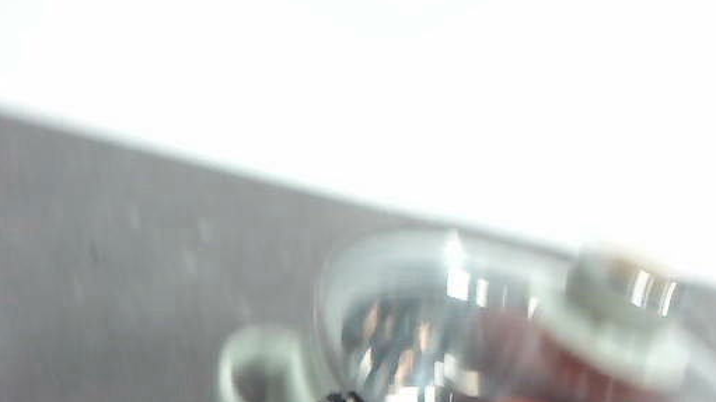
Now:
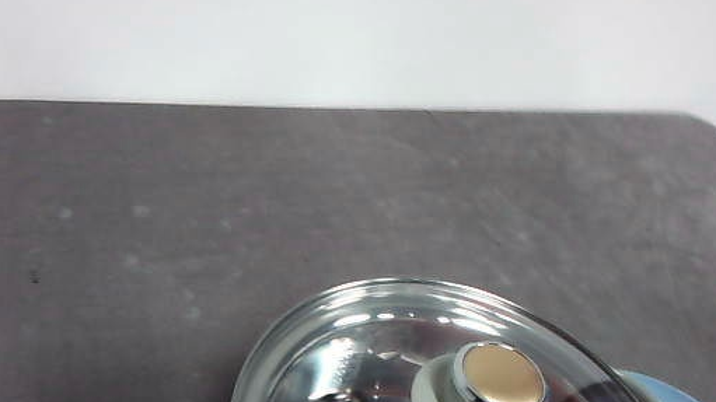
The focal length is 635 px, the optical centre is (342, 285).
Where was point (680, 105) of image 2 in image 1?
out of view
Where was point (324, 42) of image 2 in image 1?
[406, 149]
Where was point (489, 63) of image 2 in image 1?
[555, 201]
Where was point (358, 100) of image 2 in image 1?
[427, 211]
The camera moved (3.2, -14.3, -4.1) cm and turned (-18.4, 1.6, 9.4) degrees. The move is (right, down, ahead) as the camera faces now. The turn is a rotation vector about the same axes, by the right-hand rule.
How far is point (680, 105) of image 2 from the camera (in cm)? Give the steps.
Match in image 1: out of view, so can't triangulate
Depth by eye: about 102.5 cm
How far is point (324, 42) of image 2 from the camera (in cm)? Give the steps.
Match in image 1: (406, 149)
Lens distortion: small
Without the rotation = (406, 149) rotated by (18.4, -1.6, -9.4) degrees = (351, -96)
Disparity in y = -96 - 42 = -138 px
Pixels from centre = -96 - 285 = -381 px
Depth = (focal length * move down - pixels from centre * move ahead) / disparity = (635 * (-14.3) - (-381) * (-4.1)) / (-138) = (-9080.5 - 1562.1) / (-138) = -10642.6 / (-138) = 77.1 cm
